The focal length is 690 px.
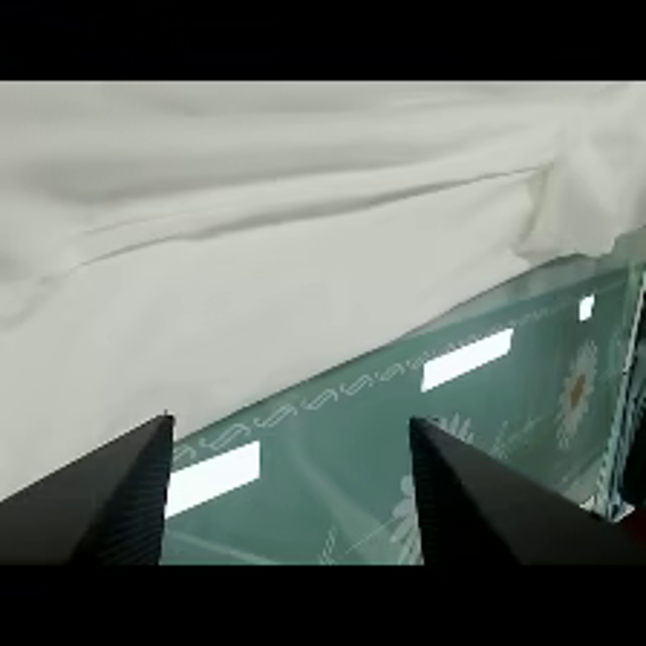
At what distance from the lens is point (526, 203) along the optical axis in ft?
1.700

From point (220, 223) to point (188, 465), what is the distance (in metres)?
0.107

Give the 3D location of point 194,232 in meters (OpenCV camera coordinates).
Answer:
(-0.042, -0.041, 0.276)

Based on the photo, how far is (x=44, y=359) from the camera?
9.36 inches

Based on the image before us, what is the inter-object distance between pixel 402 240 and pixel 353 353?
0.234 feet

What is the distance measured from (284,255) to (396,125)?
104 mm

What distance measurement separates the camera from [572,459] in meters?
0.773

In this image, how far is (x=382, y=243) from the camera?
0.382 metres

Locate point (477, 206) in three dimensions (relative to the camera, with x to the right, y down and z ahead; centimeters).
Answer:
(11.6, -8.5, 45.8)

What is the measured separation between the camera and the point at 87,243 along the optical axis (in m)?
0.240

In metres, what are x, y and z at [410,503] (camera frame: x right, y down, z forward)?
(0.077, 0.118, 0.482)

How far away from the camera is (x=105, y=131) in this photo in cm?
23.4

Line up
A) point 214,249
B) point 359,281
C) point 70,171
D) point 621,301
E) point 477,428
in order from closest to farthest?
point 70,171 → point 214,249 → point 359,281 → point 477,428 → point 621,301

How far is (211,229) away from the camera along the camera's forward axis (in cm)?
28.3

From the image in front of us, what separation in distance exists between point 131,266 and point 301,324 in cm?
10.9

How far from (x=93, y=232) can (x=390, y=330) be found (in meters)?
0.213

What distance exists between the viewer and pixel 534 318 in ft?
1.927

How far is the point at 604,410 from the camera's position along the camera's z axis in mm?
830

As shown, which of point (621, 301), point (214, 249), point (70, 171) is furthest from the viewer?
point (621, 301)

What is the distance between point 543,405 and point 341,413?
336mm

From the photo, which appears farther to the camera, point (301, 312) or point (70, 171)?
point (301, 312)

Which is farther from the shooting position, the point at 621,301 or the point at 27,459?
the point at 621,301
